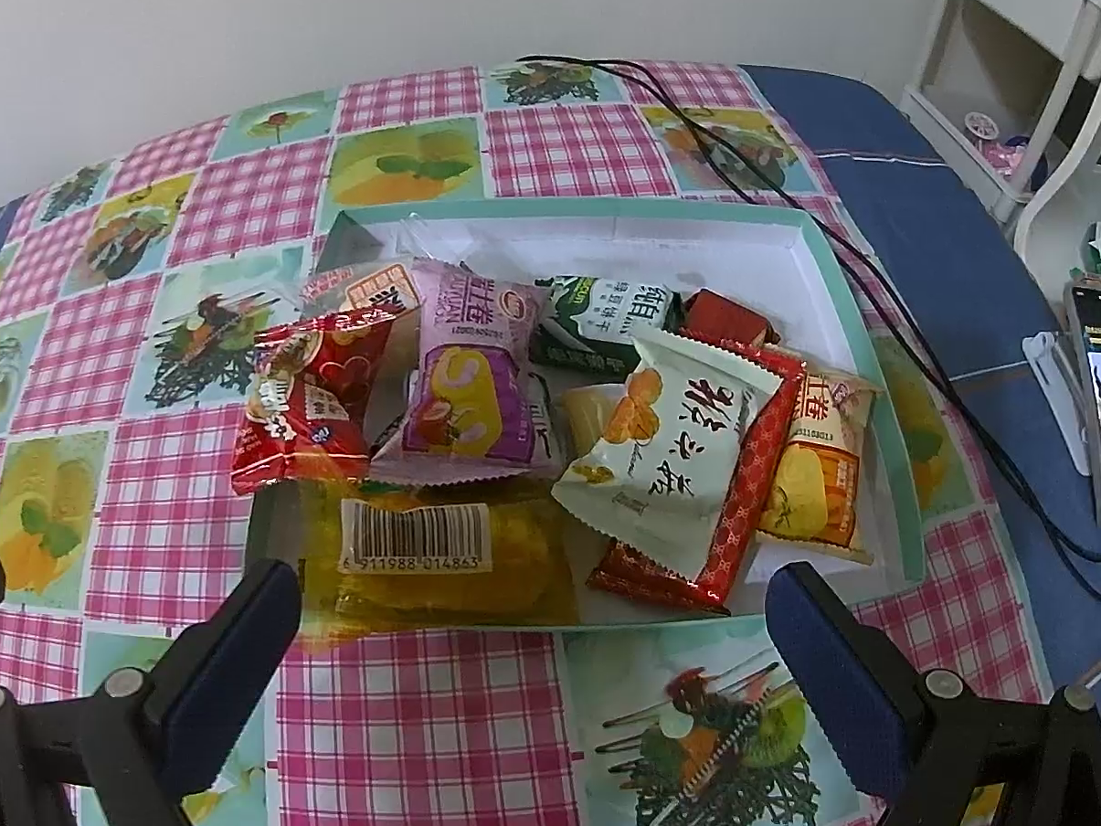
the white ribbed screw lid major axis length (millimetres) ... no white ribbed screw lid in this image
